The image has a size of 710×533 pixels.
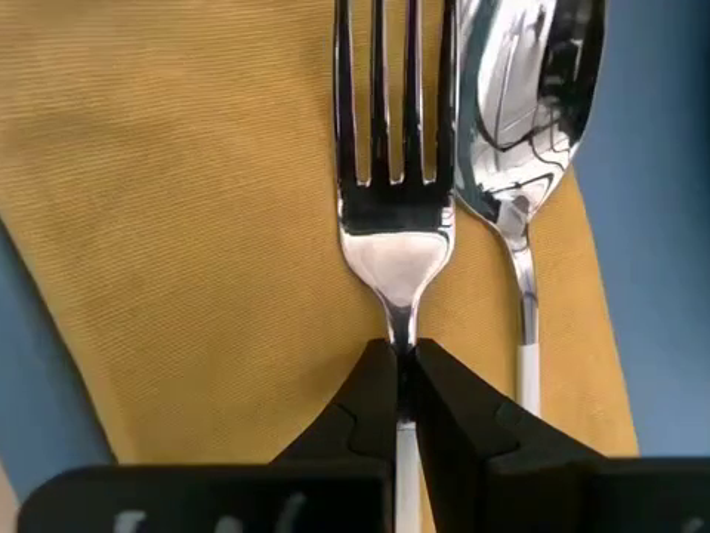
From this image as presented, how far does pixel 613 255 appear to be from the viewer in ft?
0.46

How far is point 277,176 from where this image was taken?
0.10m

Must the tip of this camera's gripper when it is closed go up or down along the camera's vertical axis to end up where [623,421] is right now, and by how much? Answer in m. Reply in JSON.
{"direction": "down", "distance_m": 0.028}

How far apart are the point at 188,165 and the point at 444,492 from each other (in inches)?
2.91

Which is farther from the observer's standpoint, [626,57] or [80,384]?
[626,57]

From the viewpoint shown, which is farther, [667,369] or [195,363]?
[667,369]

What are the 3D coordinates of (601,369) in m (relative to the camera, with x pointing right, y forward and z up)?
(0.073, 0.141, -0.030)

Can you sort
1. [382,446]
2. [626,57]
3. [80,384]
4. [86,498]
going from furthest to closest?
[626,57] > [80,384] > [382,446] > [86,498]

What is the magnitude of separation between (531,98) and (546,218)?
0.105 ft

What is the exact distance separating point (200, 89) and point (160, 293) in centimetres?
4.0

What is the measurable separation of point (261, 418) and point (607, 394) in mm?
105

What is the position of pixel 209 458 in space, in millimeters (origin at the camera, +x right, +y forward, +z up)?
(-29, 96, -39)

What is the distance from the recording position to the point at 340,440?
6.2 centimetres

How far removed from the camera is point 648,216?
145 mm

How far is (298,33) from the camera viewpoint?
0.10 meters

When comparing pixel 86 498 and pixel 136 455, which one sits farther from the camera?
pixel 136 455

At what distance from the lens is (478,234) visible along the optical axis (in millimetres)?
119

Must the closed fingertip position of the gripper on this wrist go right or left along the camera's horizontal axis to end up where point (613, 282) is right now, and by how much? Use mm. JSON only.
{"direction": "right", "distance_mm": 68}

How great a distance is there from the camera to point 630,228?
143 millimetres

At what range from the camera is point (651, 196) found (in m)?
0.14

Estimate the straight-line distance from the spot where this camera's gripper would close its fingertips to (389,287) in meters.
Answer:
0.02

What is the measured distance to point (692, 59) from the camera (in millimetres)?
143

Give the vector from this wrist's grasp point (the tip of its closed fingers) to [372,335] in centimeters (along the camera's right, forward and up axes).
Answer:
(-0.6, 0.1, 0.4)

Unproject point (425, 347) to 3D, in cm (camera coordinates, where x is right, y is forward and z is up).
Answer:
(1.4, 9.9, -1.7)

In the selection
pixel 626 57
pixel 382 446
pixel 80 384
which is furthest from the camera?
pixel 626 57

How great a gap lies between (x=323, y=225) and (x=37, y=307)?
2.20 inches

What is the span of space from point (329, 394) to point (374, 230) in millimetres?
38
